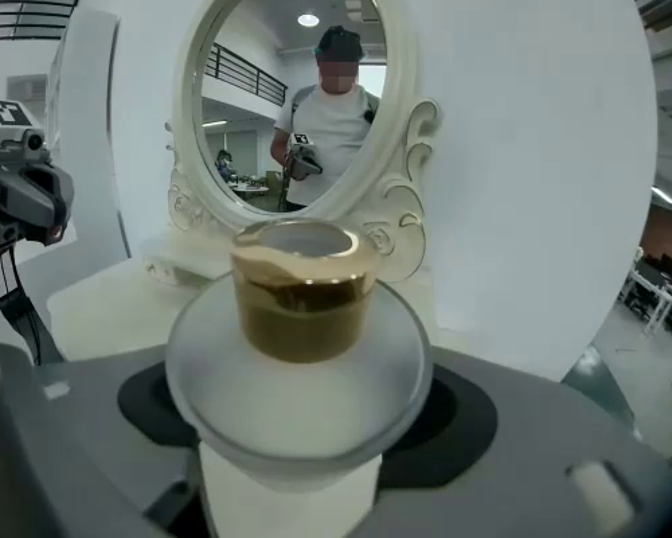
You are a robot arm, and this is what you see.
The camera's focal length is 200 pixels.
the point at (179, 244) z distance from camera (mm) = 459
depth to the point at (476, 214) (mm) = 306
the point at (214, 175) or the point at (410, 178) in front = point at (410, 178)
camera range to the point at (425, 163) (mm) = 285
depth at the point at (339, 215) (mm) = 350
